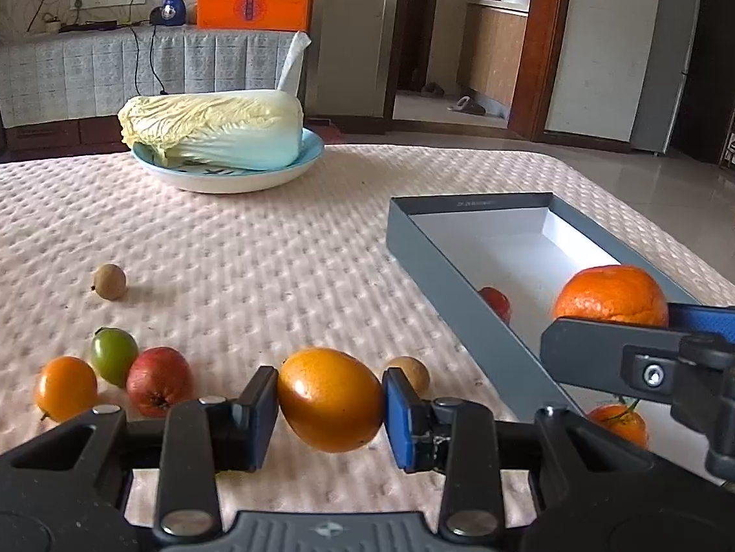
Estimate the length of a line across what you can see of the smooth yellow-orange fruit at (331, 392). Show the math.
Real size ≈ 3.2 cm
Edge pixels: (331, 349), (331, 453)
Size in the image = 453 − 349 = 104 px
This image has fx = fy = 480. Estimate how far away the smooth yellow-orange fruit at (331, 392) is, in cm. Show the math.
Depth = focal length × real size / size in the image = 480 × 3.2 / 104 = 14.8 cm
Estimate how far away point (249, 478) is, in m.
0.20
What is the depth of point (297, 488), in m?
0.20
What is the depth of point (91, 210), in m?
0.40
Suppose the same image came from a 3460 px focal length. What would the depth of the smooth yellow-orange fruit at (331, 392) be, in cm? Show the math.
Depth = focal length × real size / size in the image = 3460 × 3.2 / 104 = 106.5 cm
